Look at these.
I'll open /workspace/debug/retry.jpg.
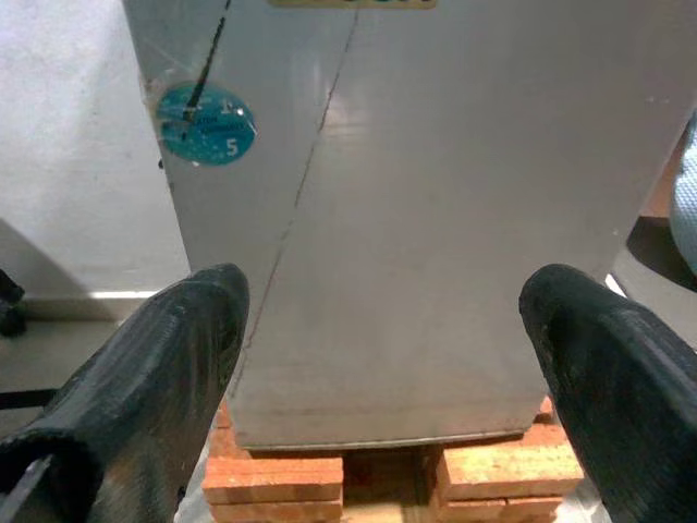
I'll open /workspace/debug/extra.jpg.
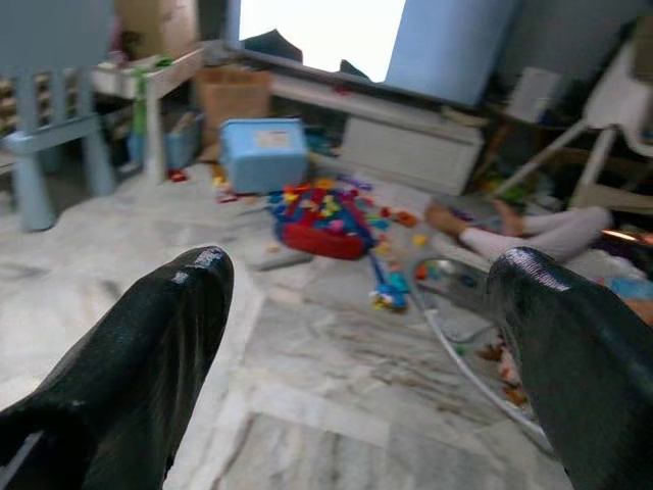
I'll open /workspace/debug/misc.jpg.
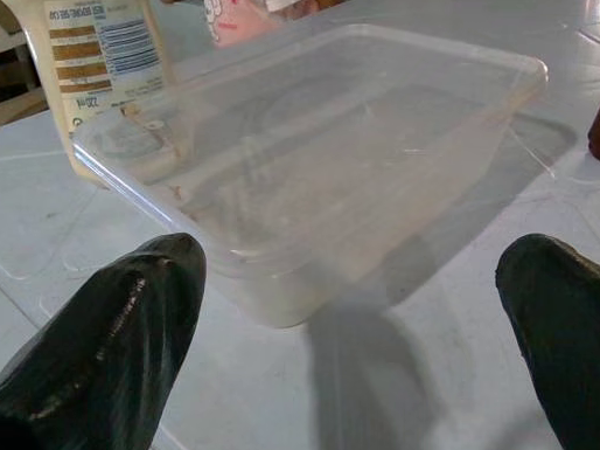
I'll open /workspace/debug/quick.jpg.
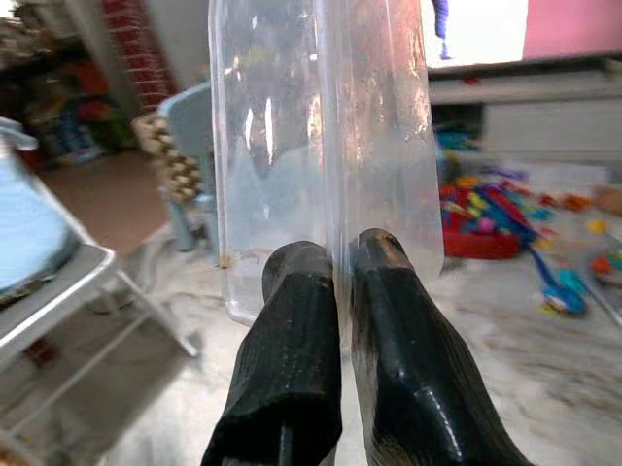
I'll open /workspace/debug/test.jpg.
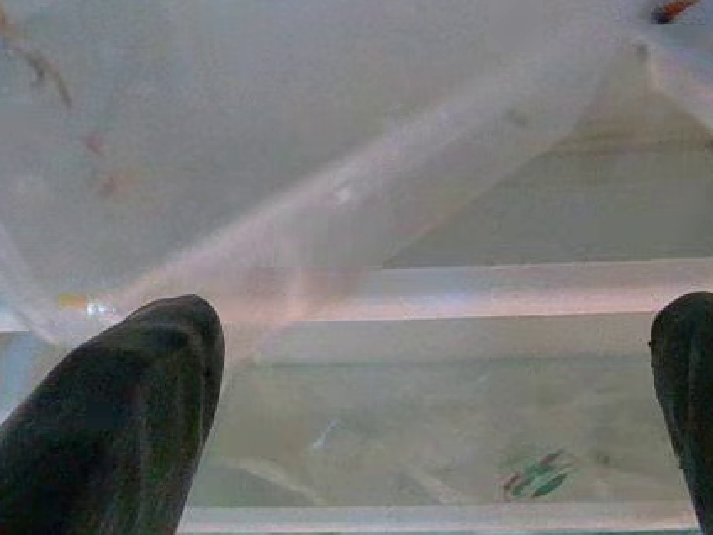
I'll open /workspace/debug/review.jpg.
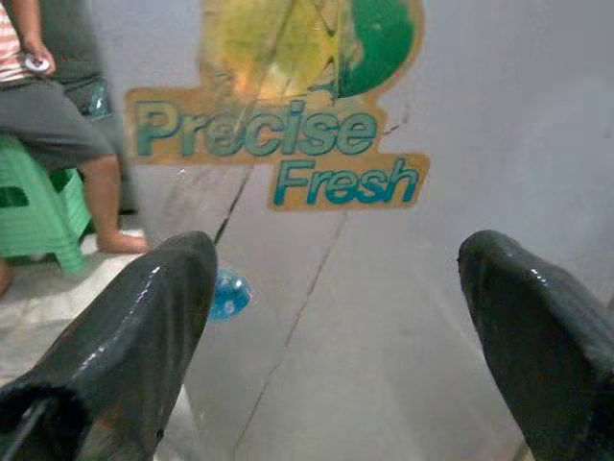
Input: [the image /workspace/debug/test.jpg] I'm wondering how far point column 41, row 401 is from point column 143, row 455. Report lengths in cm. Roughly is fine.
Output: Best guess: 1 centimetre.
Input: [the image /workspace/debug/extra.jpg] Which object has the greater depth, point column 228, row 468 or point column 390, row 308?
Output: Point column 390, row 308, it's more distant.
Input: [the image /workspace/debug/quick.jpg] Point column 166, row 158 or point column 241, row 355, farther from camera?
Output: Point column 166, row 158.
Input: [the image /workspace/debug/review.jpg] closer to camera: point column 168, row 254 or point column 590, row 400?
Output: Going with point column 590, row 400.
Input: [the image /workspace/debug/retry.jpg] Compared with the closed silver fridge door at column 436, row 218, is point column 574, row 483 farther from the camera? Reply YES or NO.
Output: YES
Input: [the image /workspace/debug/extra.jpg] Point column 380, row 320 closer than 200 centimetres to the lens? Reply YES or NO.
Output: YES
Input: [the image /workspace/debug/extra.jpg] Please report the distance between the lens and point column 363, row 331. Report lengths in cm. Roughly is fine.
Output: Its depth is about 111 centimetres.
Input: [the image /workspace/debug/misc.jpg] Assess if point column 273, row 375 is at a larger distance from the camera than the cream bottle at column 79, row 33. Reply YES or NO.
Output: NO
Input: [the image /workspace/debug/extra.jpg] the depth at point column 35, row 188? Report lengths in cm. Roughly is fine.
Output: Estimated at 115 centimetres.
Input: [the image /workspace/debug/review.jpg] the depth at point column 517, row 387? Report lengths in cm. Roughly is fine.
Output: I'd say 8 centimetres.
